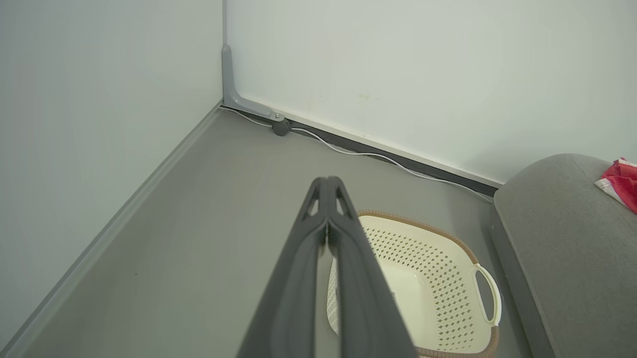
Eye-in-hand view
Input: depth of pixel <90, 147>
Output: about 31.0 centimeters
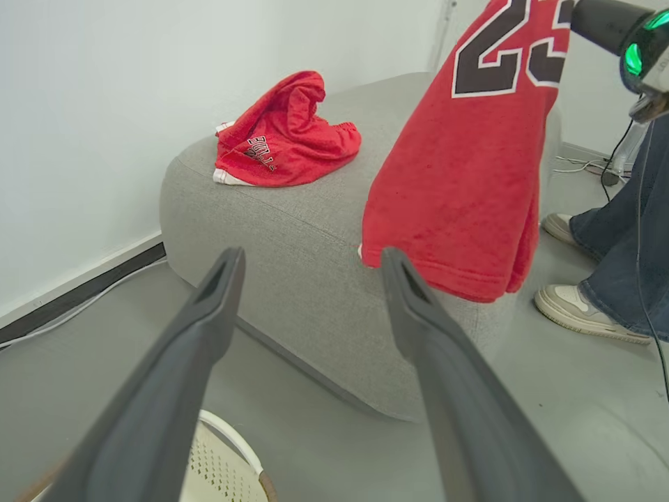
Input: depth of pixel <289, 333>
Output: about 45.7 centimeters
